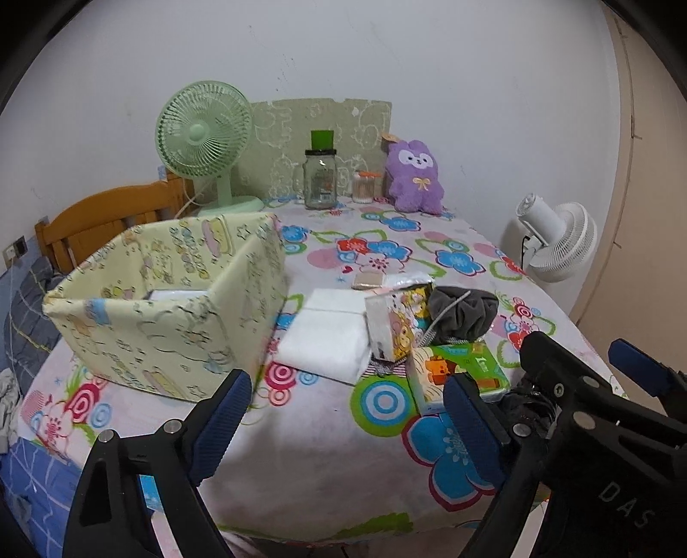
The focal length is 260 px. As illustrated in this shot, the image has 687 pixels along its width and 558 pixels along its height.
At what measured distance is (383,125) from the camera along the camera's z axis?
59.4 cm

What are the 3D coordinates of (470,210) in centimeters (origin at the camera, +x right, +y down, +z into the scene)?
(39.8, -28.5, 74.7)

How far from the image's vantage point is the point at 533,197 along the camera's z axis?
581mm

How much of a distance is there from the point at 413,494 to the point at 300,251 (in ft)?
1.144

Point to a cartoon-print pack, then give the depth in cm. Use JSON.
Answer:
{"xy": [397, 326], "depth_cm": 19.4}

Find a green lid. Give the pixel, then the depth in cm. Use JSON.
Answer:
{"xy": [322, 139], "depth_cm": 50.0}

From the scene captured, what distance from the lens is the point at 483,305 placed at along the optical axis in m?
0.182

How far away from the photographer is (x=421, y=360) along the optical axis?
0.189m

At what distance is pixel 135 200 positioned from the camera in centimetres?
58.2

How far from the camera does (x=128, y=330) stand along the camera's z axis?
0.122m

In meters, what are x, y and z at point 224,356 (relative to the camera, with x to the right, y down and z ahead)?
(-0.069, 0.032, 0.137)

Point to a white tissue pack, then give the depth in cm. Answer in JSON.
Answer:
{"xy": [326, 339], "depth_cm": 20.5}

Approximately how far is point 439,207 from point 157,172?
811 mm

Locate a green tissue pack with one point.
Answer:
[460,369]

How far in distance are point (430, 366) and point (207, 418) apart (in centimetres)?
15.7

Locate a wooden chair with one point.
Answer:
(107, 215)

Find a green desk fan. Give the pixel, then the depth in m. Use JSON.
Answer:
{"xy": [206, 142], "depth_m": 0.390}

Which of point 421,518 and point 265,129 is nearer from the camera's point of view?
point 421,518

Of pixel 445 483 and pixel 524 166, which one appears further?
pixel 524 166

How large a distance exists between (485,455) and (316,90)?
30.03 inches

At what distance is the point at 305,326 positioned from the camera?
0.718 feet

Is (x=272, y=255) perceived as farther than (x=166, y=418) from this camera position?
Yes

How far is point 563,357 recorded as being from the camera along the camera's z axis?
75 millimetres
